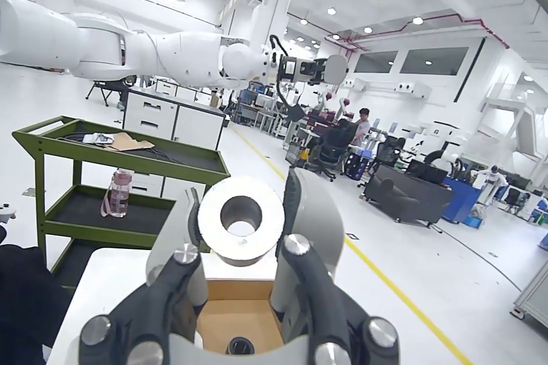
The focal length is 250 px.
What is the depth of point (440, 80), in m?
5.205
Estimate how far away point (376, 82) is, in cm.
623.6
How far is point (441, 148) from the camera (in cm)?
334.2
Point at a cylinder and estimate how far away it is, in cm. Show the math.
Position in the image: (239, 344)
Opposite edges: (227, 345), (253, 345)
Size in pixels = 253 - 227 = 26 px
Real size ~ 4.7 cm
Depth = focal length * real size / size in pixels = 250 * 4.7 / 26 = 45.2 cm
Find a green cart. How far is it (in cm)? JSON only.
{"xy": [41, 195], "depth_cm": 83.4}
